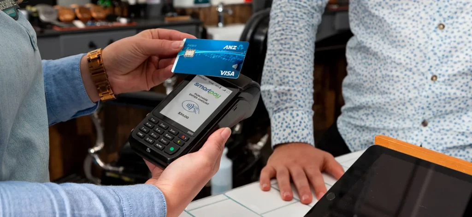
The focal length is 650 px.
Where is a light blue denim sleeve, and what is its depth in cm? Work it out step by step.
Location: (65, 90)
Edge pixels: (60, 58), (70, 119)
Size in pixels = √((70 − 60)² + (119 − 58)²) = 62 px
True size ≈ 8.1 cm
Depth = focal length × true size / size in pixels = 650 × 8.1 / 62 = 84.9 cm
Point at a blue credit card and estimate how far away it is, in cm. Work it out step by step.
Location: (211, 57)
Edge pixels: (175, 59), (245, 55)
Size in pixels = √((245 − 175)² + (59 − 55)²) = 70 px
True size ≈ 8.1 cm
Depth = focal length × true size / size in pixels = 650 × 8.1 / 70 = 75.2 cm
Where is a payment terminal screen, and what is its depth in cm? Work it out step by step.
Location: (196, 102)
Edge pixels: (170, 118), (221, 85)
Size in pixels = √((221 − 170)² + (118 − 85)²) = 61 px
True size ≈ 7.0 cm
Depth = focal length × true size / size in pixels = 650 × 7.0 / 61 = 74.6 cm
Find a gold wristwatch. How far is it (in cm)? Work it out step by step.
Location: (99, 75)
Edge pixels: (91, 51), (107, 99)
Size in pixels = √((107 − 91)² + (99 − 51)²) = 51 px
True size ≈ 6.8 cm
Depth = focal length × true size / size in pixels = 650 × 6.8 / 51 = 86.7 cm
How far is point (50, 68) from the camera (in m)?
0.85
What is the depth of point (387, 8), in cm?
99.8
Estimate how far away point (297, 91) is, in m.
1.01
